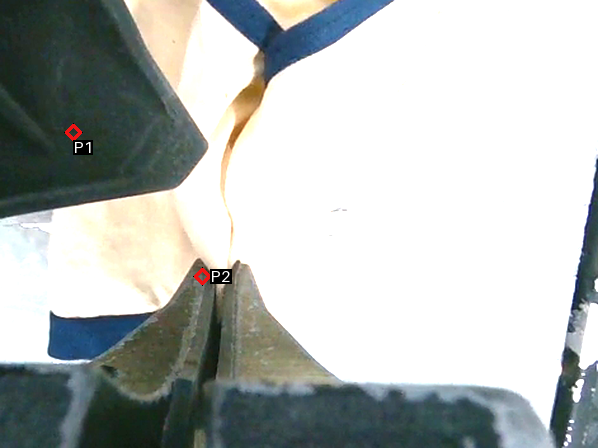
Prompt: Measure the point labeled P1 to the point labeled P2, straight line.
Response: The vector from the point labeled P1 to the point labeled P2 has a length of 5.1cm.

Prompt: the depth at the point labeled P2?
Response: The distance between the lens and the point labeled P2 is 12.6cm.

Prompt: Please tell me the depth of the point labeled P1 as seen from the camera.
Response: Looking through the camera, the point labeled P1 is about 8.5cm away.

